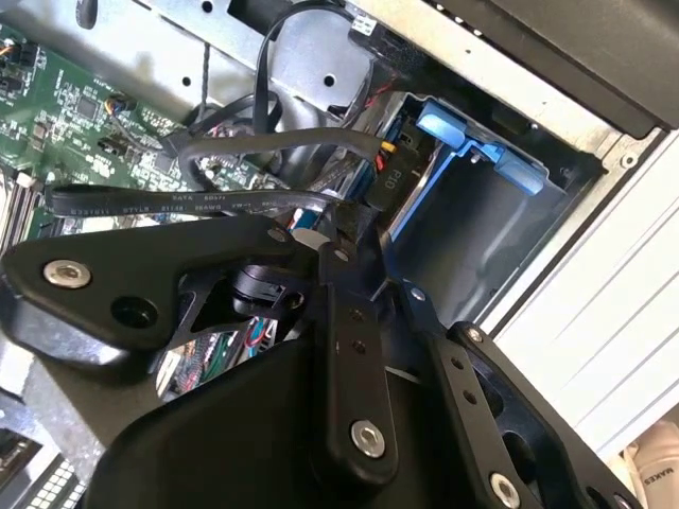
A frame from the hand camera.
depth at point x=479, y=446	0.069 meters
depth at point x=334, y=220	0.139 meters
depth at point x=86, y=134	0.284 meters
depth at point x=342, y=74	0.190 meters
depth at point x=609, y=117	0.127 meters
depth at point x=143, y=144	0.285 meters
